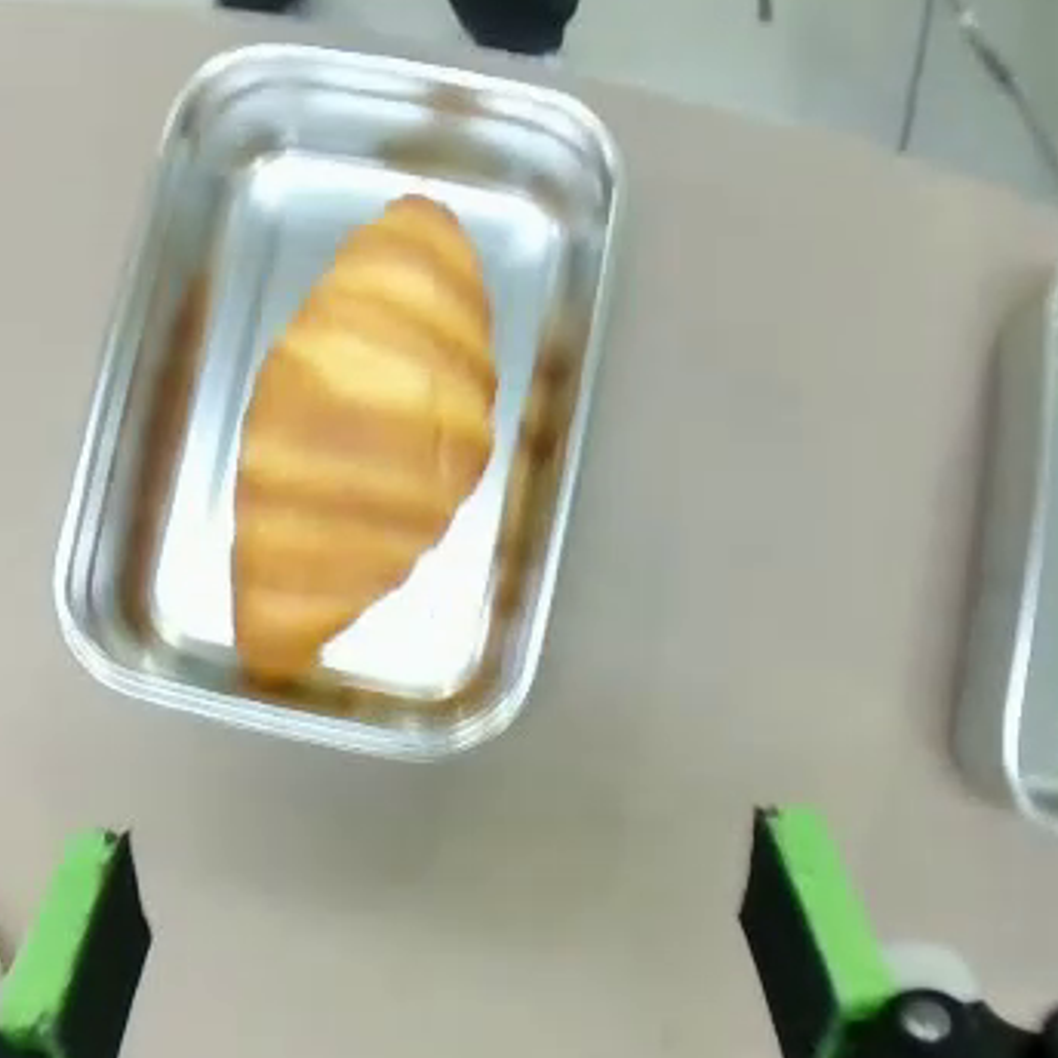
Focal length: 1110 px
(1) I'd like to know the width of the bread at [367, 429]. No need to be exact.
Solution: Approximately 7 cm
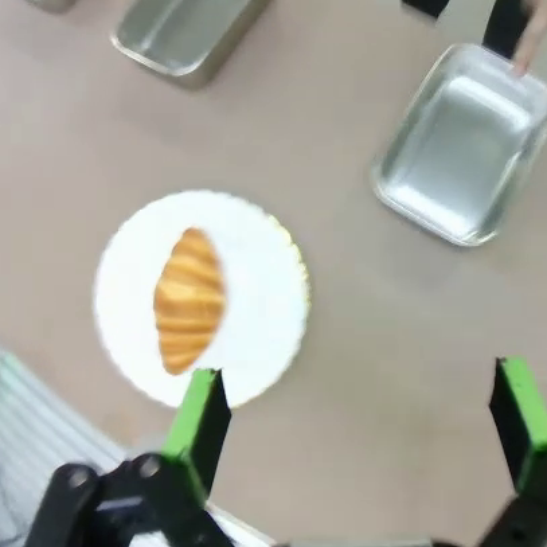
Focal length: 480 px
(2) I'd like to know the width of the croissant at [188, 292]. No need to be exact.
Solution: Approximately 7 cm
